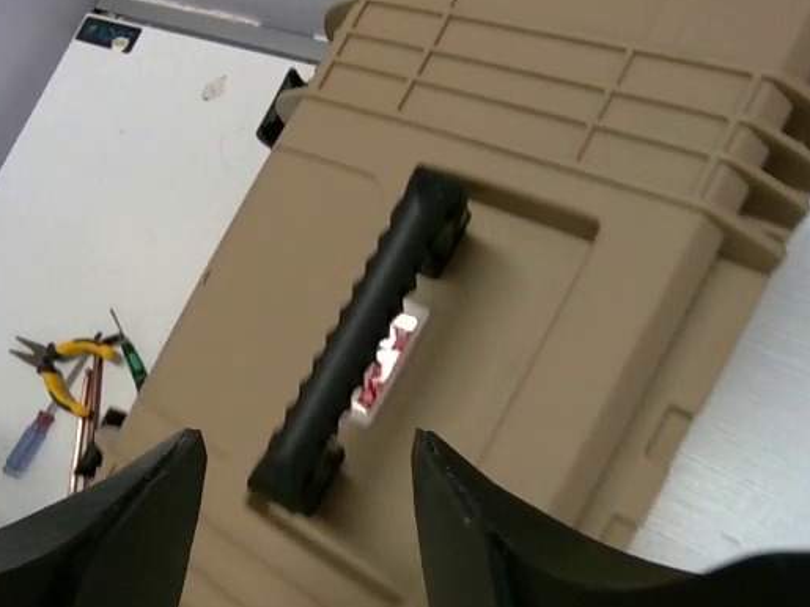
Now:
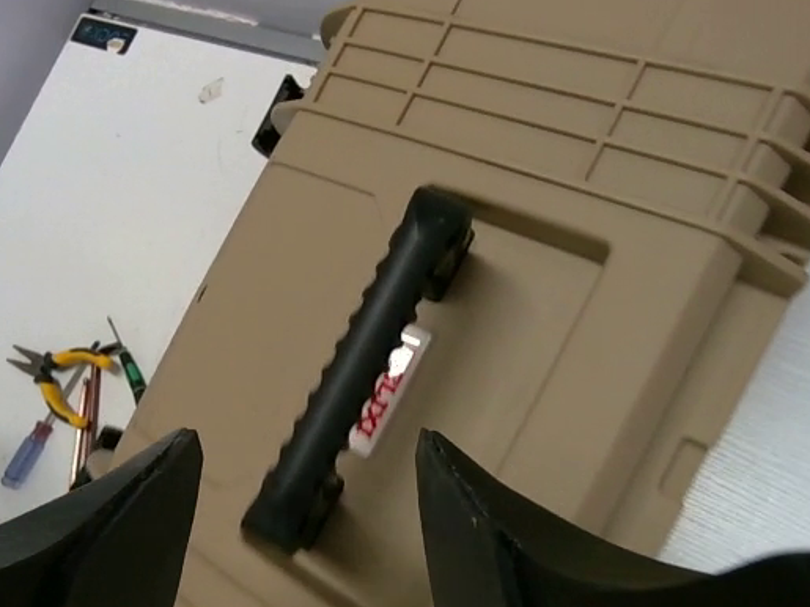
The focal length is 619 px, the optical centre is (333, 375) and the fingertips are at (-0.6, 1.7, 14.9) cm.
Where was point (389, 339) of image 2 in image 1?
[390, 307]
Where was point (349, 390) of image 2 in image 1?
[353, 354]
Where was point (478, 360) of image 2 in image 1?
[474, 335]
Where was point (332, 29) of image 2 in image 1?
[336, 21]
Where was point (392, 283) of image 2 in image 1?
[393, 255]
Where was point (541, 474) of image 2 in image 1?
[532, 441]
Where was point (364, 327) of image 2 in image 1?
[366, 296]
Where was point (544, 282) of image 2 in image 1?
[537, 259]
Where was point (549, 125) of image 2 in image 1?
[543, 109]
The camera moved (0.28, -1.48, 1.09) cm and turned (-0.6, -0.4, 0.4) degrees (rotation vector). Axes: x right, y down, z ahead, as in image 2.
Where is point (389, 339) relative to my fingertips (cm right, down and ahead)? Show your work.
Match in image 1: (390, 307)
Lens distortion: small
Corrected for the turn = (390, 307) rotated by (0.6, 0.4, -0.4) degrees = (394, 300)
Disparity in y = 300 - 339 = -39 px
Pixels from centre = 300 - 375 = -75 px
Depth = (focal length × move down - pixels from centre × move ahead) / disparity = (619 × (-1.48) - (-75) × 1.09) / (-39) = (-916.12 - (-81.75)) / (-39) = -834.37 / (-39) = 21.4 cm
Right of the camera = (x - centre x) × depth / focal length = (389 - 333) × 21.4 / 619 = 1.9 cm
Down from the camera = (y - centre y) × depth / focal length = (339 - 375) × 21.4 / 619 = -1.2 cm
From the fingertips = (right, down, depth) - fingertips = (1.9, -1.2, 21.4) - (-0.6, 1.7, 14.9) = (2.5, -2.9, 6.5) cm
Would closing now pinch that exact spot? no
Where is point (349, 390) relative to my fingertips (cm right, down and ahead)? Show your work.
Match in image 1: (353, 354)
Lens distortion: small
Corrected for the turn = (353, 354) rotated by (0.6, 0.4, -0.4) degrees = (357, 347)
Disparity in y = 347 - 390 = -43 px
Pixels from centre = 347 - 375 = -28 px
Depth = (focal length × move down - pixels from centre × move ahead) / disparity = (619 × (-1.48) - (-28) × 1.09) / (-43) = (-916.12 - (-30.52)) / (-43) = -885.6 / (-43) = 20.6 cm
Right of the camera = (x - centre x) × depth / focal length = (349 - 333) × 20.6 / 619 = 0.5 cm
Down from the camera = (y - centre y) × depth / focal length = (390 - 375) × 20.6 / 619 = 0.5 cm
From the fingertips = (right, down, depth) - fingertips = (0.5, 0.5, 20.6) - (-0.6, 1.7, 14.9) = (1.1, -1.2, 5.7) cm
Would closing now pinch that exact spot? no
